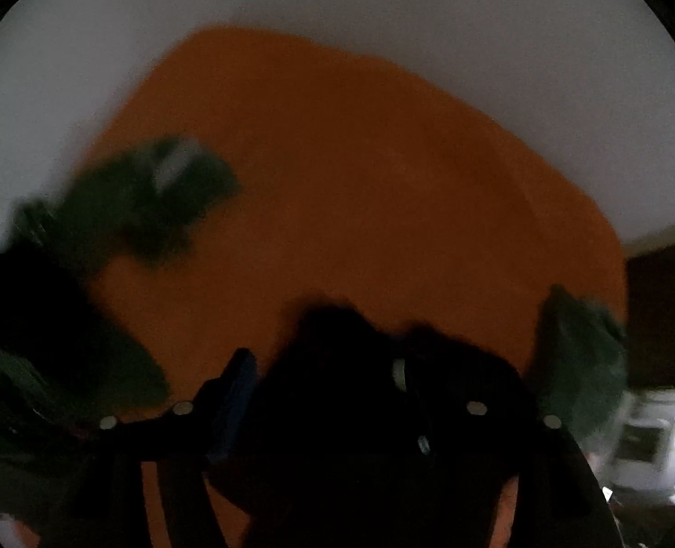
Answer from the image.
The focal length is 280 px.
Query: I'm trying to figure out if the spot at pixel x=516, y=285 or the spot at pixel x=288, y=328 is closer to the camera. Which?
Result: spot at pixel x=288, y=328
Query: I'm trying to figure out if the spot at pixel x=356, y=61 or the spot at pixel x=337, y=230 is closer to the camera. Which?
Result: spot at pixel x=337, y=230
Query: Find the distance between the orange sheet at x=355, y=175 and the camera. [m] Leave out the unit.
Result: 0.385
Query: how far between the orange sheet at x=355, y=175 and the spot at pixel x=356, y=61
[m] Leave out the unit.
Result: 0.267
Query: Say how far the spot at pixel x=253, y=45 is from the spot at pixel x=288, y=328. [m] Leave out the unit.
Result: 0.522
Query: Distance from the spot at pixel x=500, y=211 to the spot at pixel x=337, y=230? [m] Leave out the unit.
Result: 0.310
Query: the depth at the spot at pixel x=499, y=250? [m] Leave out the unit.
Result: 0.425
